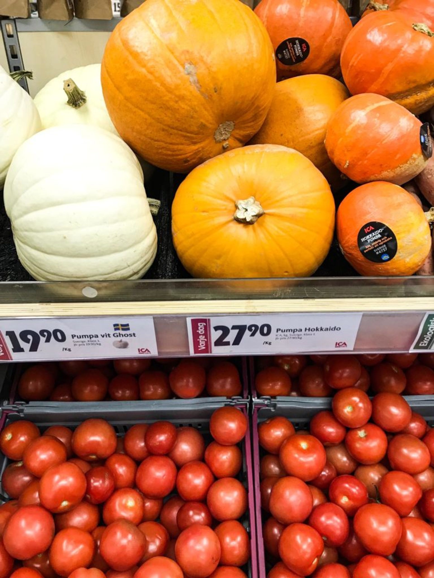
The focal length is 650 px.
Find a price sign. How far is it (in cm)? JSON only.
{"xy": [274, 332], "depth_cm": 78.9}
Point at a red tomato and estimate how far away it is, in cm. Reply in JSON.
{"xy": [378, 528], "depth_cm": 87.9}
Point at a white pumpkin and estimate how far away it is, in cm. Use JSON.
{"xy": [80, 206], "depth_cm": 77.6}
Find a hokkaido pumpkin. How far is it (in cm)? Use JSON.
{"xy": [254, 215], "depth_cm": 79.7}
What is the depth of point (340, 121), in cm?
85.1
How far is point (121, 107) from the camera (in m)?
0.845
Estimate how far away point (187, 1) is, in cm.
81.9
